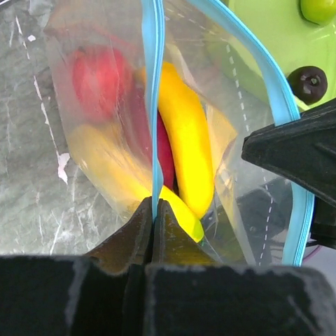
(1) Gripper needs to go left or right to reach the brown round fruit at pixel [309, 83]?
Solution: Right, I think.
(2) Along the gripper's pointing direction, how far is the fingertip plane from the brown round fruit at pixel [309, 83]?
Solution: About 0.322m.
